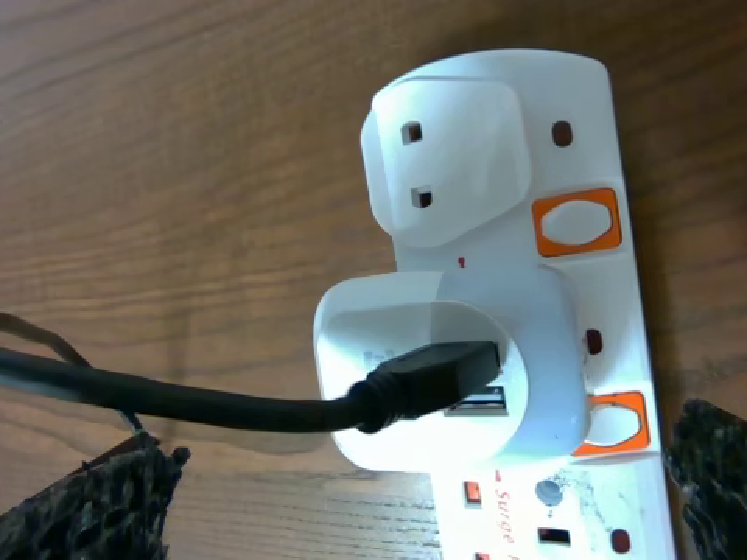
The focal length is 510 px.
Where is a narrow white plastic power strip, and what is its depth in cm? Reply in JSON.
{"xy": [576, 506], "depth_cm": 13.7}
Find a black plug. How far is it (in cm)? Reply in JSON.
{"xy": [433, 375], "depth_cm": 8.5}
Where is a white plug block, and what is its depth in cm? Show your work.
Position in the image: (455, 164)
Opposite edges: (435, 79), (458, 236)
Size in the image = √((458 − 435)² + (236 − 79)²) = 159 px
Physical size ≈ 4.3 cm
Distance = focal length × physical size ÷ size in the image = 510 × 4.3 ÷ 159 = 13.8 cm
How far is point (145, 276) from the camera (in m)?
0.236
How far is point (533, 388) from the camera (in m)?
0.105
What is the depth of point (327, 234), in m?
0.192
